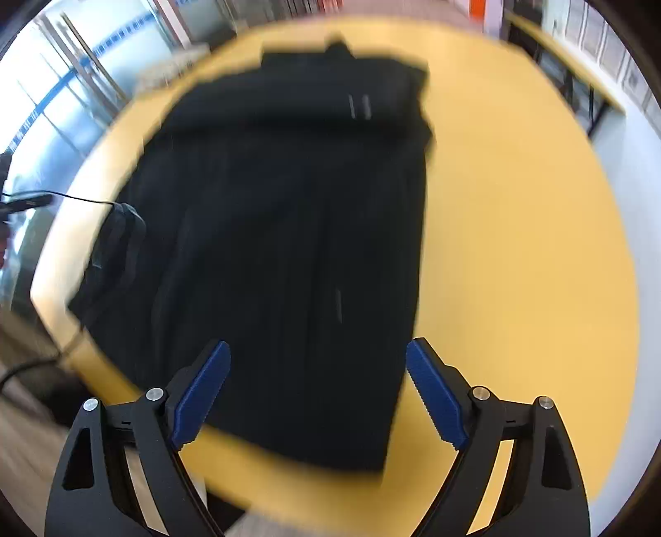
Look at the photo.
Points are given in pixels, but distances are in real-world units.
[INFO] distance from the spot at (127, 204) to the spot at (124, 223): 5 cm
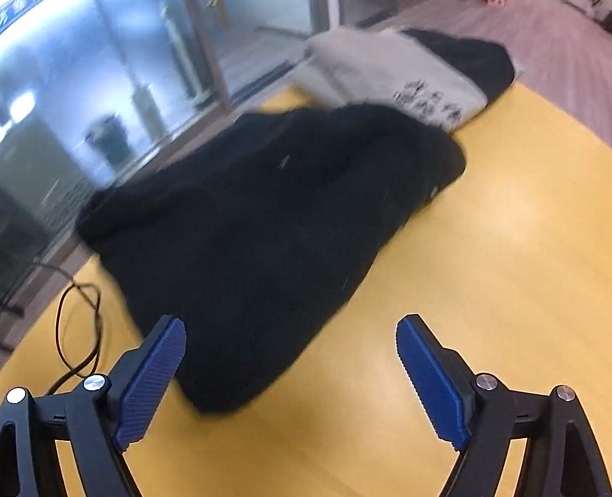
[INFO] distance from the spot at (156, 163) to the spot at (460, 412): 196 cm
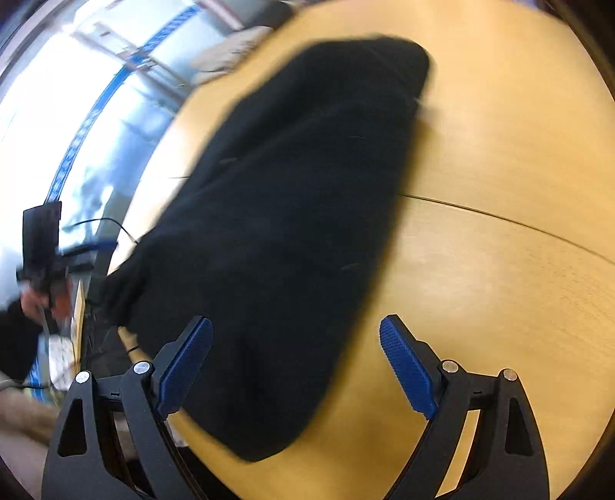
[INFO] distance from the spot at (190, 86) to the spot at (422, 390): 256 cm
